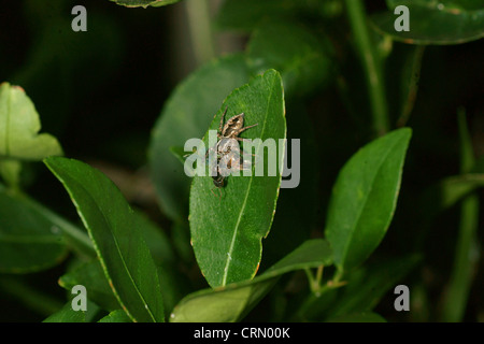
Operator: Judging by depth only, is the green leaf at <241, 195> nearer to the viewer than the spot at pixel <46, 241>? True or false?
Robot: True
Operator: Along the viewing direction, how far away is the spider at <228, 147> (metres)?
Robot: The camera is 0.177 metres from the spider at <228, 147>.
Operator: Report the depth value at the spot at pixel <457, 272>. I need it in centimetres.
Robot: Approximately 23.8 centimetres.
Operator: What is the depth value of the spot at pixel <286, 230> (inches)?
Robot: It's roughly 7.4 inches from the lens.
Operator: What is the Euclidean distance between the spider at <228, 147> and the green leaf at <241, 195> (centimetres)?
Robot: It comes to 1.7 centimetres.
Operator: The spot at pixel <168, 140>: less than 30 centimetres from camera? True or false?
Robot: True
